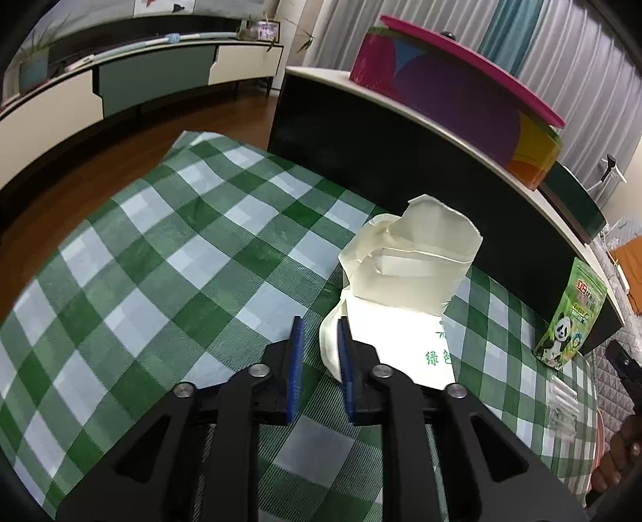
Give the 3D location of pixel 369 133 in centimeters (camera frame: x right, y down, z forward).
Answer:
(4.4, -11.7, 20.2)

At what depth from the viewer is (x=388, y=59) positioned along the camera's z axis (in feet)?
0.573

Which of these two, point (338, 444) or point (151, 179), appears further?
point (151, 179)

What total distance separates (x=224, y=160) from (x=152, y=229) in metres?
0.106

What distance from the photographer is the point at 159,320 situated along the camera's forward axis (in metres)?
0.114

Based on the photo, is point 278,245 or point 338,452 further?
point 278,245

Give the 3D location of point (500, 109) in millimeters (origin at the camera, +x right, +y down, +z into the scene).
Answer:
(169, -144, 152)

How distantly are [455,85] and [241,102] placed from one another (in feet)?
4.924

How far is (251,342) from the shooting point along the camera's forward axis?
125 mm

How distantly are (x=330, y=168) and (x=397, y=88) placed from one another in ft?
0.368

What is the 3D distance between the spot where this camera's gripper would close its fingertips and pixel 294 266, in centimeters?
5.1

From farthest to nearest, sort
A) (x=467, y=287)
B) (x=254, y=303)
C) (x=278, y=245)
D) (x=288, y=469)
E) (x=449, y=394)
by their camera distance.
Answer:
(x=467, y=287), (x=278, y=245), (x=254, y=303), (x=288, y=469), (x=449, y=394)

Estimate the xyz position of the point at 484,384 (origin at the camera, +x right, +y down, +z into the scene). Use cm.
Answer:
(12.8, 9.6, 14.4)

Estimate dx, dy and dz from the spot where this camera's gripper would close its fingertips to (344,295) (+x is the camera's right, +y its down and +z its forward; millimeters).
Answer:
(14, -14, 21)

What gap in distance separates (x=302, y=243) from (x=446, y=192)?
142mm

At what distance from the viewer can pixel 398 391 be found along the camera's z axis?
6.6 centimetres

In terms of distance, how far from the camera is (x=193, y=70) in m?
0.743

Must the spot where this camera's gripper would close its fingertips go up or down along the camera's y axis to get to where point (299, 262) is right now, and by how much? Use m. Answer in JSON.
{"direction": "up", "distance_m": 0.035}

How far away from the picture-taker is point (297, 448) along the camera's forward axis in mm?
95

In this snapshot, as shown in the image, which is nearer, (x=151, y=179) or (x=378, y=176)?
(x=151, y=179)

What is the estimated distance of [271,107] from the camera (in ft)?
4.224

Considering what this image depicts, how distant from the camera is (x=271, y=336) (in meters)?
0.131

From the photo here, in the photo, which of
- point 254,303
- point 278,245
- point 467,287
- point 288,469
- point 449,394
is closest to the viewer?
point 449,394

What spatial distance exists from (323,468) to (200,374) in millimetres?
78

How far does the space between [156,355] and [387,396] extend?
113 mm

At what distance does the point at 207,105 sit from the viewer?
113.1 centimetres

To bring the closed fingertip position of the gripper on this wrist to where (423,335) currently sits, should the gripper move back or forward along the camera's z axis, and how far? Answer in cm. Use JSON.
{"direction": "forward", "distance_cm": 2.5}
